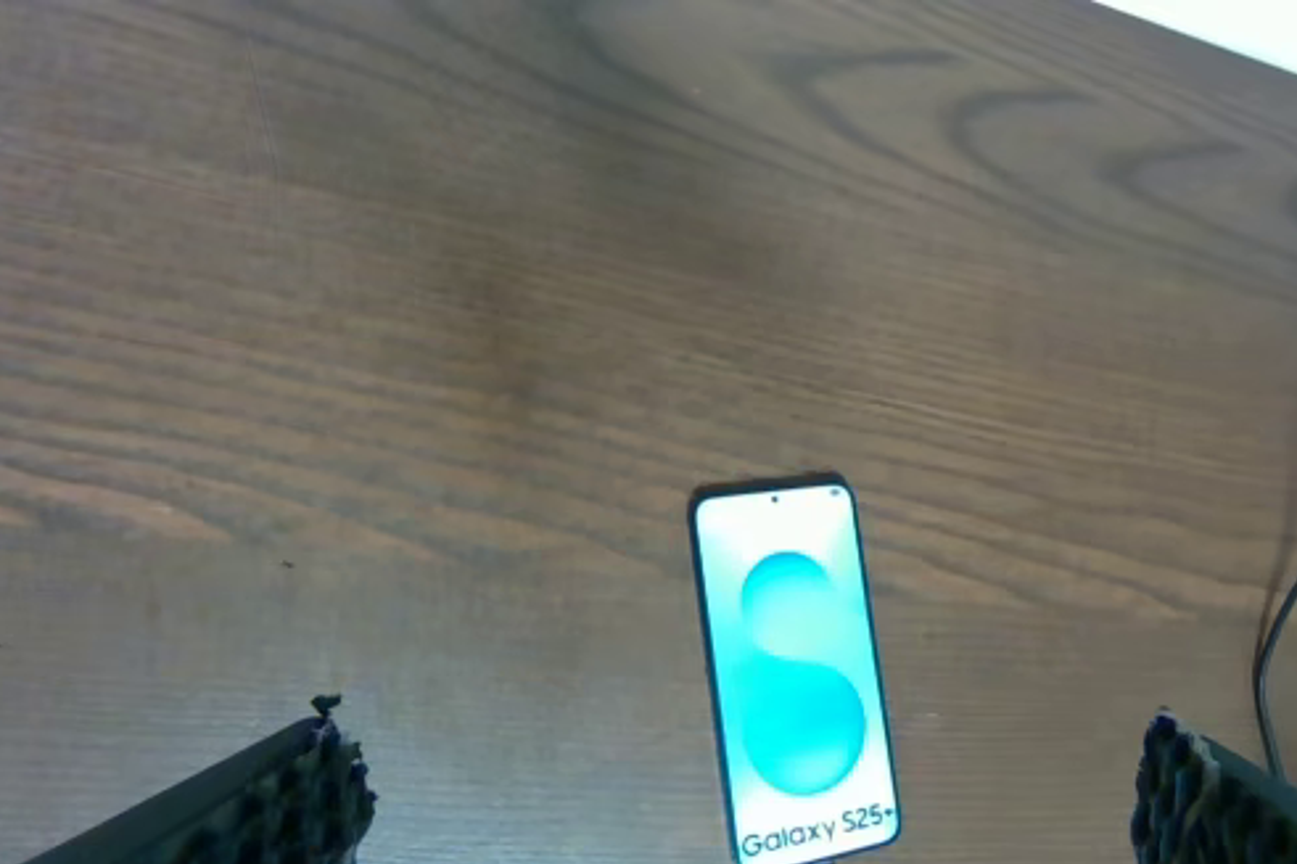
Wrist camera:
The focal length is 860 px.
How wide should I open the fingers to get around the phone at <772, 527>?
A. 3 centimeters
B. 2 centimeters
C. 5 centimeters
D. 7 centimeters
D.
What is the length of the phone at <772, 527> at its widest or tallest, whichever is longer?
A. 9 centimeters
B. 16 centimeters
B.
